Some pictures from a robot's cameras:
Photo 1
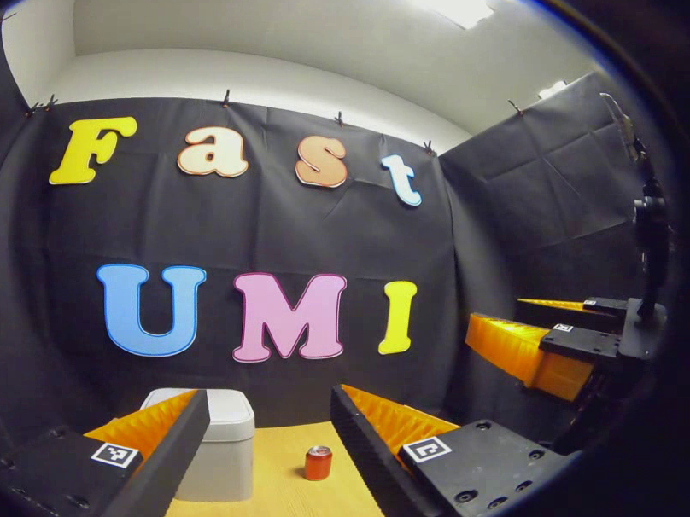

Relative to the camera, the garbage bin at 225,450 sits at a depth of 317mm.
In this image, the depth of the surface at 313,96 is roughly 1933mm.
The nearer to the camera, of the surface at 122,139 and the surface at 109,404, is the surface at 109,404.
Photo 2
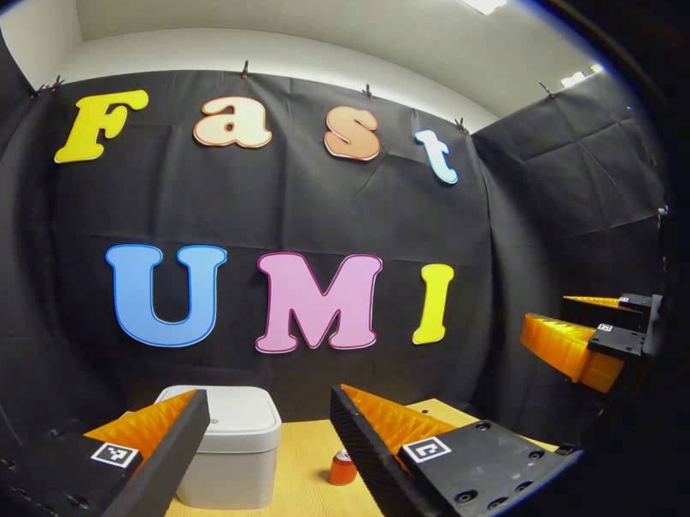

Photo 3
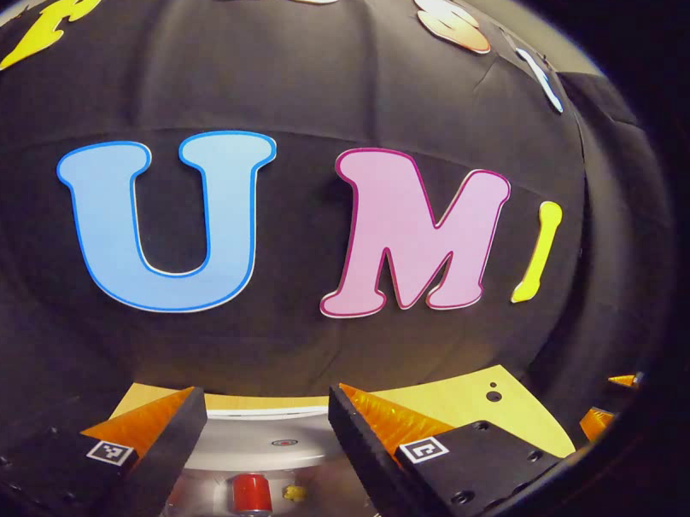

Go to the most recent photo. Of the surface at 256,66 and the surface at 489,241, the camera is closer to the surface at 256,66.
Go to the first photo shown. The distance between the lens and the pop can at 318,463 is 458mm.
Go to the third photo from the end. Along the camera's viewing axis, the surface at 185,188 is 716mm out.
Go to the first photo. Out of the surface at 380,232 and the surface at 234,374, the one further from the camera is the surface at 380,232.
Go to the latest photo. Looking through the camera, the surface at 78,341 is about 340mm away.
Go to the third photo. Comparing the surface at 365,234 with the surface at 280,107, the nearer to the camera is the surface at 280,107.
